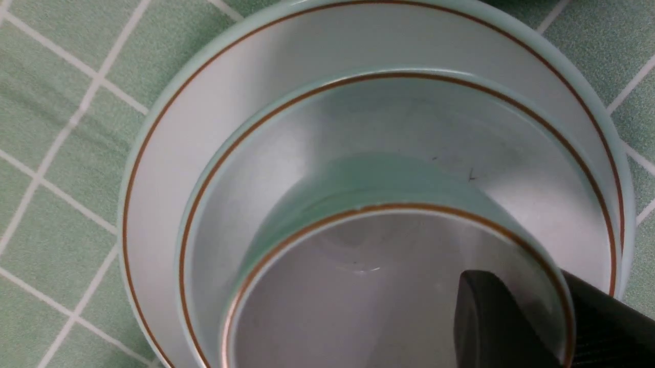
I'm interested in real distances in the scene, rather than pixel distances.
How far is the spot at pixel (x=175, y=203) away from the spot at pixel (x=84, y=149)? approximately 42 millimeters
Tell me how far into the scene the spot at pixel (x=592, y=246) sits, measured from the camera. approximately 161 millimeters
The spot at pixel (x=154, y=56) — depth? approximately 159 millimeters
Tell me the distance from the camera to the spot at pixel (x=84, y=149). approximately 168 millimeters
Can you estimate how far the spot at pixel (x=592, y=246) is from the spot at pixel (x=68, y=25)? approximately 195 millimeters
